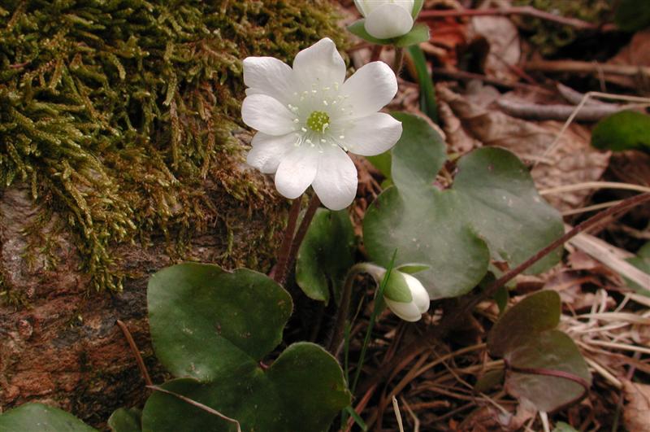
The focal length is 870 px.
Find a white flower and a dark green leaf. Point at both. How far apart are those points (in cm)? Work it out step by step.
White flower: pixel (318, 121), depth ≈ 13.4 cm
Dark green leaf: pixel (214, 318), depth ≈ 13.3 cm
Gap across the image ≈ 3.4 cm
Depth gap = 13.4 - 13.3 = 0.1 cm
Straight-line distance = √(gap across the image² + depth gap²) = √(3.4² + 0.1²) = 3.4 cm
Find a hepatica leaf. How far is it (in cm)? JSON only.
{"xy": [457, 213], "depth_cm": 15.6}
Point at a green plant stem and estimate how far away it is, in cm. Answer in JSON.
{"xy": [371, 322], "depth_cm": 13.9}
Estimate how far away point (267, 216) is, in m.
0.15
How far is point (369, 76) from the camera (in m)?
0.13
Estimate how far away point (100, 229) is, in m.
0.13
